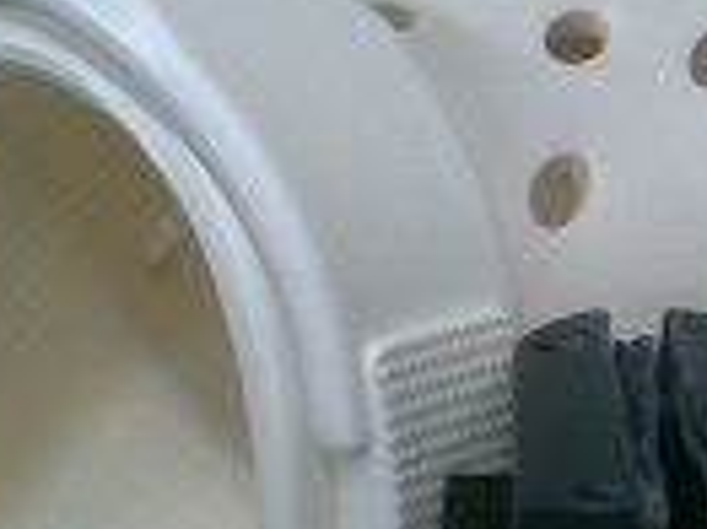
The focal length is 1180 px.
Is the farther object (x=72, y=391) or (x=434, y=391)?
(x=72, y=391)

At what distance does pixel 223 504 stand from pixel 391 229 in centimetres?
9.2

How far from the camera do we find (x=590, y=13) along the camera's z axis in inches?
5.49

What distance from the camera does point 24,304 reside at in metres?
0.161

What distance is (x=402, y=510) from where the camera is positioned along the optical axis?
91mm

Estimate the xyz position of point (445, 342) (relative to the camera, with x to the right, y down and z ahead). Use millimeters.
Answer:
(8, 6, 94)

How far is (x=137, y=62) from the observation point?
93mm

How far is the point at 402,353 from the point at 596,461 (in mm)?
19

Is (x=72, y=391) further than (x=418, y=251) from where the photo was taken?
Yes

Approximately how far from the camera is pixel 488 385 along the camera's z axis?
0.096m

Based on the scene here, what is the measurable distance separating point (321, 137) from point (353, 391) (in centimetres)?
2.0

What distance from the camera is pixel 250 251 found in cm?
9.1

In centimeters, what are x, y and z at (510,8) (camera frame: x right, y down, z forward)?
(1.9, -3.1, 14.2)

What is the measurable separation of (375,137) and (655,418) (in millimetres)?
32

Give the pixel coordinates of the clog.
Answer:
[218, 245]

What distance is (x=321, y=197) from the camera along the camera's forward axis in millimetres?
91

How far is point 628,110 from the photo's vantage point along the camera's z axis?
0.425 feet
